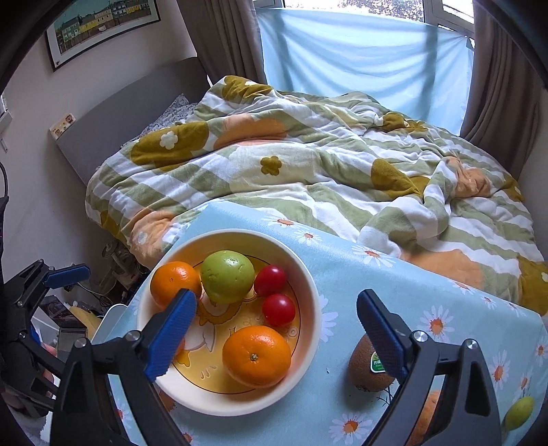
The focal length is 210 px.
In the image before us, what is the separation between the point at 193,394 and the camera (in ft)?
0.488

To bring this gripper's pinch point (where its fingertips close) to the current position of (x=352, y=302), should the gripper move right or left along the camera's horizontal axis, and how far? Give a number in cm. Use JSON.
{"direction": "right", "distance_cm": 8.3}

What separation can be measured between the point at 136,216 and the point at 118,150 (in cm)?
57.1

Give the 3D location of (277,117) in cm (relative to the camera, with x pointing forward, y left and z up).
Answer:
(67.1, -1.0, 41.6)

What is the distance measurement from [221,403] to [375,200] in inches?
21.73

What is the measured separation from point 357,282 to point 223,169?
53.7cm

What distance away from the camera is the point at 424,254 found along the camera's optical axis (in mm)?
387

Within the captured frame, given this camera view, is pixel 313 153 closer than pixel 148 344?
No

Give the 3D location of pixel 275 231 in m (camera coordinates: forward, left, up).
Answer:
(0.280, -0.001, 0.005)

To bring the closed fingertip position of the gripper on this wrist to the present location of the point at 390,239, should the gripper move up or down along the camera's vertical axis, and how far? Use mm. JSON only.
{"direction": "up", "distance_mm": 26}

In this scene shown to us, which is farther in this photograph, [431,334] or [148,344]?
[431,334]

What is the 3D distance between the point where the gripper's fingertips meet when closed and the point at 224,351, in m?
0.078

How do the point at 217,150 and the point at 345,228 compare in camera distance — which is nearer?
the point at 345,228

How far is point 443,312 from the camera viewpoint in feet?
0.570

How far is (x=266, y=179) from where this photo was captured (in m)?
0.612

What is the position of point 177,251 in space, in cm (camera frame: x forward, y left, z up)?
(23.6, 11.8, -2.1)

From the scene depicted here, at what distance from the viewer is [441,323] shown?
16.7 centimetres

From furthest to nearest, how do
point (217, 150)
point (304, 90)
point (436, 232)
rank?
point (304, 90)
point (217, 150)
point (436, 232)

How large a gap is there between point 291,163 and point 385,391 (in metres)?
0.586

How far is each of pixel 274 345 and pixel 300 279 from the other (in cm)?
7.1

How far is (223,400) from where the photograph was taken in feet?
0.482

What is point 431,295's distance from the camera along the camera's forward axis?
7.47 inches

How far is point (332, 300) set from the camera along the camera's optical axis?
21.3 centimetres

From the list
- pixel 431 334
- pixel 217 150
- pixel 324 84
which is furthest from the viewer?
pixel 324 84

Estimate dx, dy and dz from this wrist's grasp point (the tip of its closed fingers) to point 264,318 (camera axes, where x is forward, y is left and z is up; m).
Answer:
(0.076, 0.011, -0.050)

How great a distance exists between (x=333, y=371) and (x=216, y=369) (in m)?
0.118

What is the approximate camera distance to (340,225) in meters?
0.453
